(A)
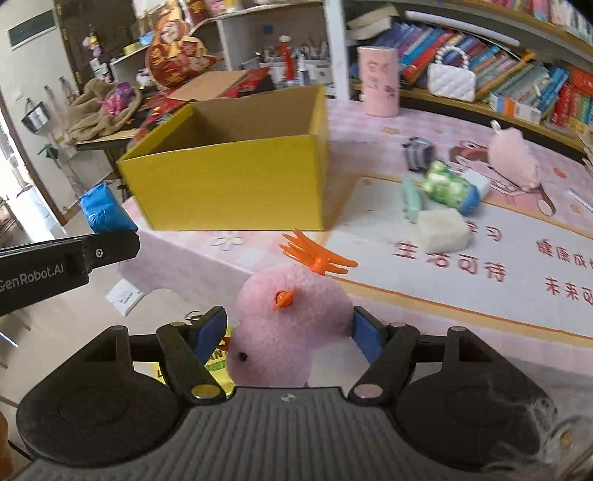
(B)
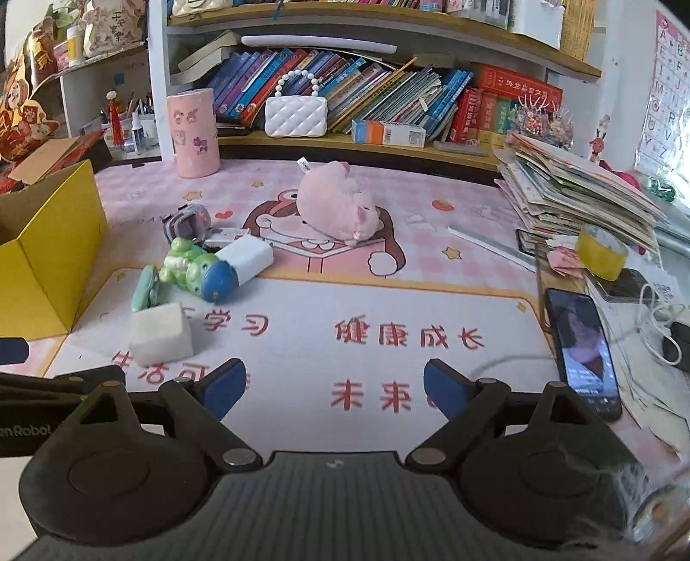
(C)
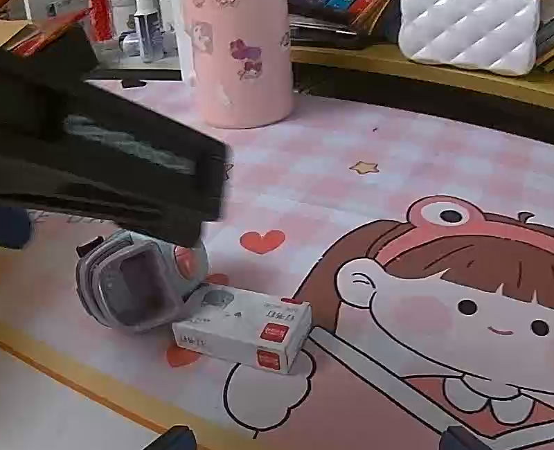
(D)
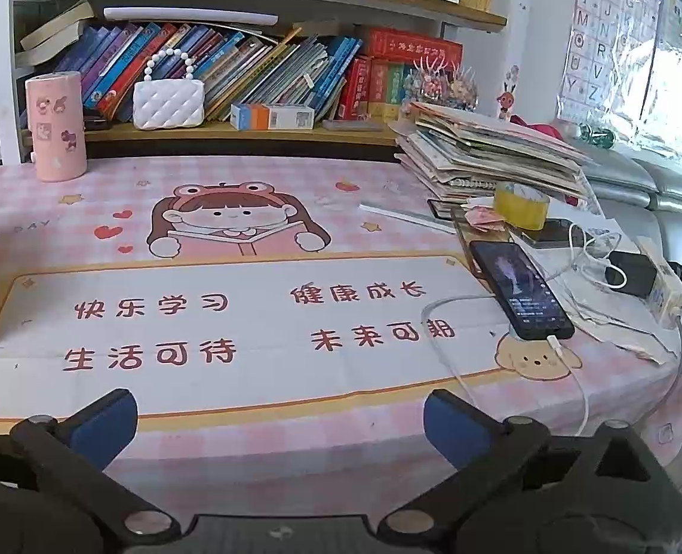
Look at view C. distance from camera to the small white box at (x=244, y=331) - 0.212 metres.
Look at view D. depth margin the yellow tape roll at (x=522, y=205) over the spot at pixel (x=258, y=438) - 0.331 metres.
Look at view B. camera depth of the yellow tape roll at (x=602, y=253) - 0.327 metres.
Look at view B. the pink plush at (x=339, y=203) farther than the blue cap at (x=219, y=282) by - 0.076 metres.
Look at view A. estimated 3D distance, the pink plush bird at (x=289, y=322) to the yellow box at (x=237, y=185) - 0.210 metres.
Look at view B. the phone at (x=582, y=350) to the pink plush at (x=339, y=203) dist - 0.310 metres.
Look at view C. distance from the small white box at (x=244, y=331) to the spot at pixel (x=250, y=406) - 0.032 metres.
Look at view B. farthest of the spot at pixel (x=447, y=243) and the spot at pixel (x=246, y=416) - The spot at pixel (x=447, y=243).
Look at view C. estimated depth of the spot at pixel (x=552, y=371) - 0.196 metres.
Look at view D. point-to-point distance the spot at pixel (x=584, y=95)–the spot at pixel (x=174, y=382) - 1.475 metres.
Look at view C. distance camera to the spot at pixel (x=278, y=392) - 0.201 metres.
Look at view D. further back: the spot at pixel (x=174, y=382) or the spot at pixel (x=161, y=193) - The spot at pixel (x=161, y=193).
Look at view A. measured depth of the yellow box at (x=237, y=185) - 0.292 metres.
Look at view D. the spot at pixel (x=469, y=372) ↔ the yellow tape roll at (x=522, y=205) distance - 0.338 metres.
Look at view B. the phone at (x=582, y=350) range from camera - 0.245 metres.
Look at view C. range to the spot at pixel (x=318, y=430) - 0.184 metres.
